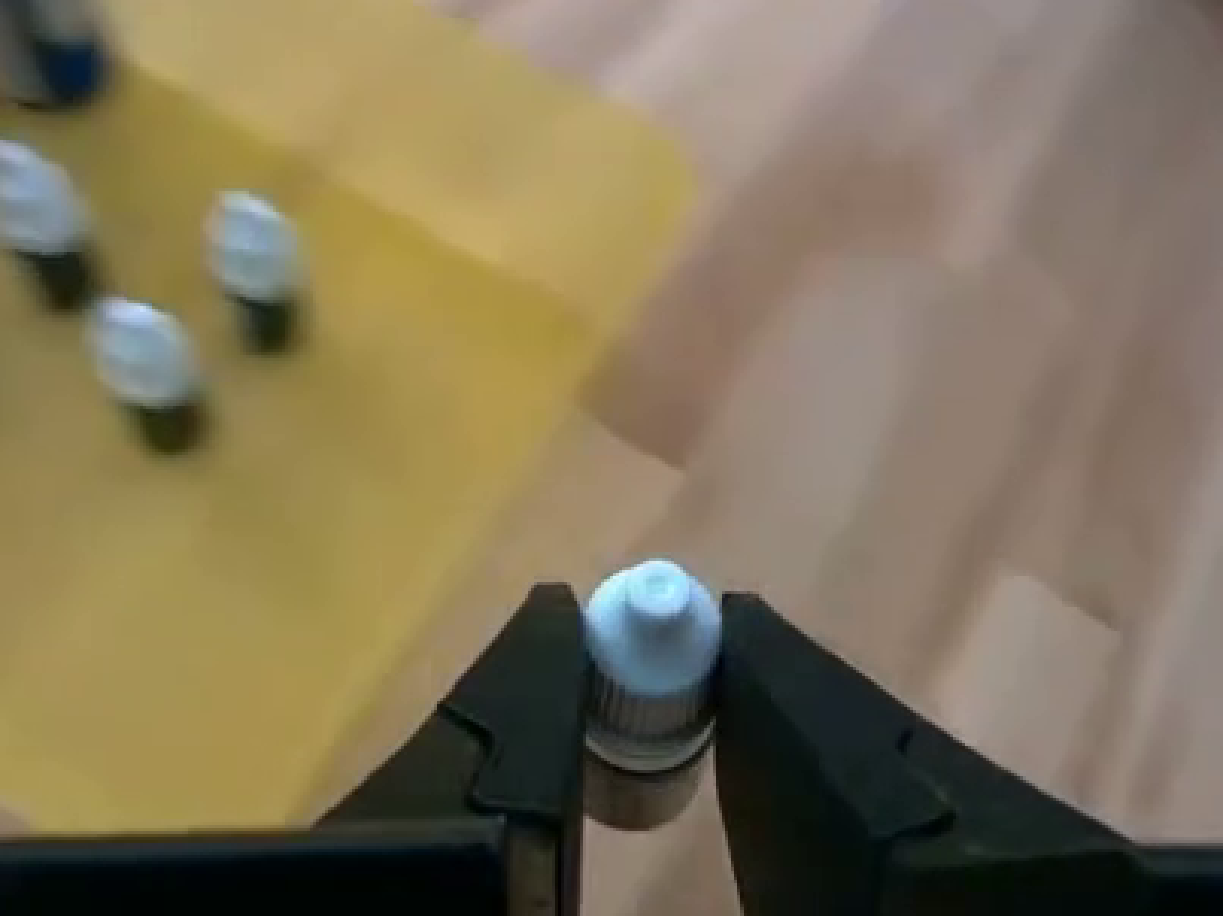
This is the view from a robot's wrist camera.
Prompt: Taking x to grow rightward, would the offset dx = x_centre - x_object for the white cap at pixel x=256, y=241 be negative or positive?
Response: Positive.

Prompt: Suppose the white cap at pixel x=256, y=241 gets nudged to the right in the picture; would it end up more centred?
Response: Yes.

